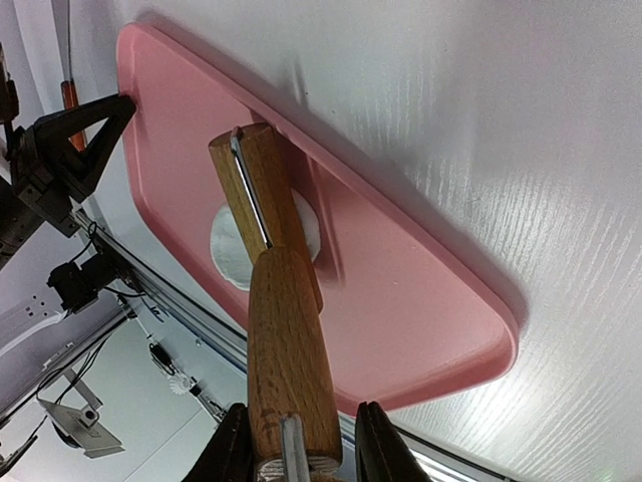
**Tell me the distance between the camera and the point at (315, 439).
A: 13 centimeters B: 8 centimeters**
B: 8 centimeters

**Is the separation between the point at (535, 453) and the camera under 30 centimeters?
A: No B: Yes**
B: Yes

**How long would a straight line from the point at (119, 262) to the point at (274, 216) be?
A: 53 centimeters B: 85 centimeters**
A: 53 centimeters

**Range to the point at (43, 452)?
A: 173 centimeters B: 105 centimeters**
B: 105 centimeters

**how far past the point at (563, 104) is the point at (119, 262), depth-wise
A: 47 centimeters B: 16 centimeters C: 23 centimeters D: 33 centimeters**
A: 47 centimeters

**Checking: how far is the point at (524, 305) from my camera right now?
A: 26 centimeters B: 3 centimeters C: 13 centimeters D: 6 centimeters**
C: 13 centimeters

**what depth is the point at (274, 216) at
A: 14 centimeters B: 10 centimeters**
A: 14 centimeters

